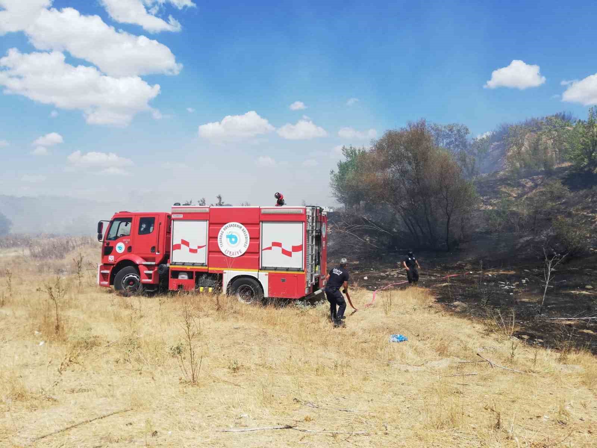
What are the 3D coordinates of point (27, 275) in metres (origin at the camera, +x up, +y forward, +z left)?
(-2.79, 22.06, 14.65)

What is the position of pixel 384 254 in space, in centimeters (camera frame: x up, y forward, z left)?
(-220, 2994, -631)

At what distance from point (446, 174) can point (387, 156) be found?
165 inches

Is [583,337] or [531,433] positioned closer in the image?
[531,433]

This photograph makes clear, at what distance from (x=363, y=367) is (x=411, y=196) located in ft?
77.6

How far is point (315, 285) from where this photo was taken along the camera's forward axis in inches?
484

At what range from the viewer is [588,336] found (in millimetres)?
10109

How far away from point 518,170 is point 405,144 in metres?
29.0

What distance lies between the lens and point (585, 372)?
22.9ft

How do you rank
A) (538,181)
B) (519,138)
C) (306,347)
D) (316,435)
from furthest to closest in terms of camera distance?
(519,138), (538,181), (306,347), (316,435)

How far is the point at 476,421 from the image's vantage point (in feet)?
16.0

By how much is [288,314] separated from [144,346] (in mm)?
3997

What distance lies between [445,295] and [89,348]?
12078 mm

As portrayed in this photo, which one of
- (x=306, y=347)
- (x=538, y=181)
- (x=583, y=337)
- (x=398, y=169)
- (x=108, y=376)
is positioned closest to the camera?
(x=108, y=376)

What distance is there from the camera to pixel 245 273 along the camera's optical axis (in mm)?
11711

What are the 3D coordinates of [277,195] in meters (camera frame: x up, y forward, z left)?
(0.84, 11.99, 0.61)

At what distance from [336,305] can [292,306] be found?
4.72 ft

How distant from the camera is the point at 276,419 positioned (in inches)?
195

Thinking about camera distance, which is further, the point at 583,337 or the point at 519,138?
the point at 519,138

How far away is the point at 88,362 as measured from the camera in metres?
7.11

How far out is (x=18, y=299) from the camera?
12086 mm

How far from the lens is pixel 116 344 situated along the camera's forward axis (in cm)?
810

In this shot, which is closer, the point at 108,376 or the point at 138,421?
the point at 138,421
